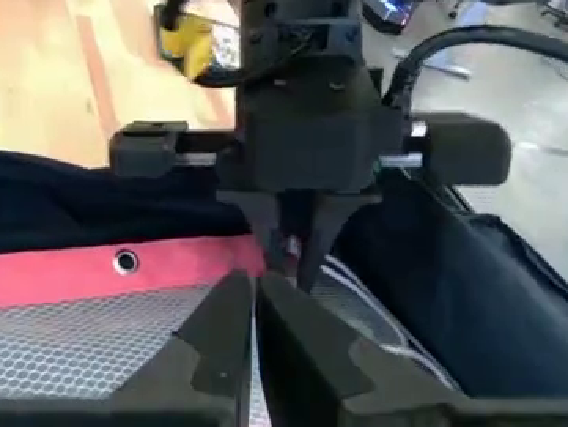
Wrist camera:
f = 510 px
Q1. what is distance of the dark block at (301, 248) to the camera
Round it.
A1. roughly 28 cm

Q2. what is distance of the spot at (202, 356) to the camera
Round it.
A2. roughly 7 cm

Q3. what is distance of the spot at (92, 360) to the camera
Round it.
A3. roughly 22 cm

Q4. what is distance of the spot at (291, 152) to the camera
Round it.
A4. roughly 22 cm

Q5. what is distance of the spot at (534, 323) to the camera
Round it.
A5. roughly 28 cm

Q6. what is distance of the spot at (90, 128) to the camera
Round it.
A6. roughly 36 cm

